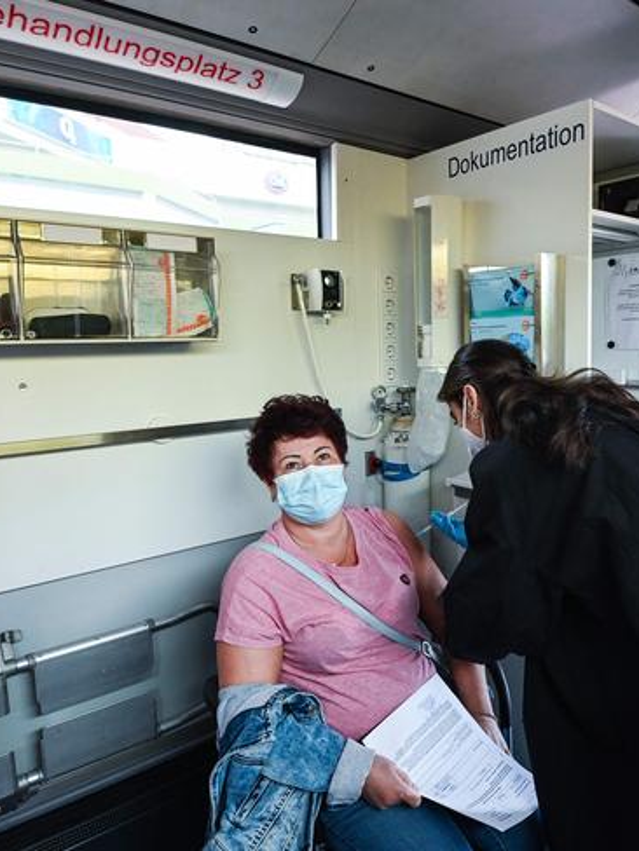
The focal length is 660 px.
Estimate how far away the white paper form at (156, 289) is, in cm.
193.8
